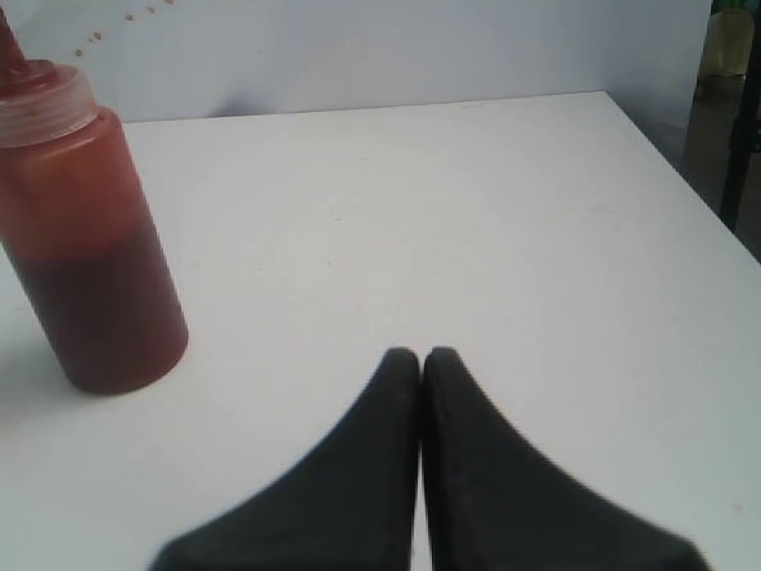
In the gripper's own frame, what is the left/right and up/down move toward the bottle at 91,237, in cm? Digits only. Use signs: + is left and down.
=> (15.6, 3.1)
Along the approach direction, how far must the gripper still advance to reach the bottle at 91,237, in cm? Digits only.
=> 19.7
